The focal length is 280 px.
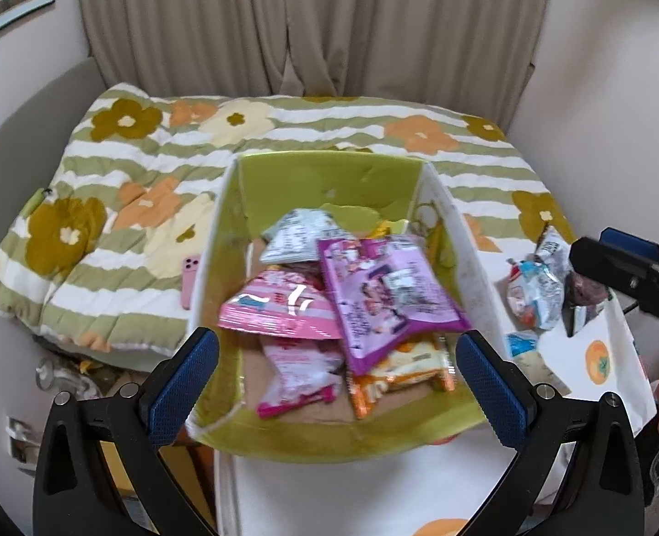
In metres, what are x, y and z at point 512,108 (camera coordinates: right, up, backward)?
(0.940, 0.807, -1.054)

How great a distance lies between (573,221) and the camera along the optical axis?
824mm

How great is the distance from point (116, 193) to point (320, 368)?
30.12 inches

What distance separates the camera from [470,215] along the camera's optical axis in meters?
0.720

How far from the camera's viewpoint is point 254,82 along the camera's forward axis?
106.8 cm

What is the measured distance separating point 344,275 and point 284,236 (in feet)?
0.264

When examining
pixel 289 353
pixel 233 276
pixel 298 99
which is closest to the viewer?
pixel 289 353

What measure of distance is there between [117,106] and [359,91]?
1.082 m

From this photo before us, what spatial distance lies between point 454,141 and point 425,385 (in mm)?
971

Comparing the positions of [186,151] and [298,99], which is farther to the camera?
[298,99]

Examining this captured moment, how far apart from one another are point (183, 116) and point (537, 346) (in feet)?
4.164

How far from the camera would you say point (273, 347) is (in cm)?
27.0

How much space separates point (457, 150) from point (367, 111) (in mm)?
383

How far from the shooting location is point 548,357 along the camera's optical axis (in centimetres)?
31.3

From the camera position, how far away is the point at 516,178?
2.742ft

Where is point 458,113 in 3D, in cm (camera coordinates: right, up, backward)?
(61.5, 72.9, -109.8)

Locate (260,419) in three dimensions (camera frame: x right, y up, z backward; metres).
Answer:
(-0.068, -0.149, -0.242)

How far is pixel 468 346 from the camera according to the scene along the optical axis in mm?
94

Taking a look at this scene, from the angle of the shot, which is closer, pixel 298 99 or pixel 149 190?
pixel 149 190

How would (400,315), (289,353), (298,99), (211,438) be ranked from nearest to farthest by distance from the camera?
(211,438), (400,315), (289,353), (298,99)

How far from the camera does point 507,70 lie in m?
0.927

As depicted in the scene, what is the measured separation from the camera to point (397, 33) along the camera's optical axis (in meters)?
0.870

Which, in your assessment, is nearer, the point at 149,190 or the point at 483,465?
the point at 483,465
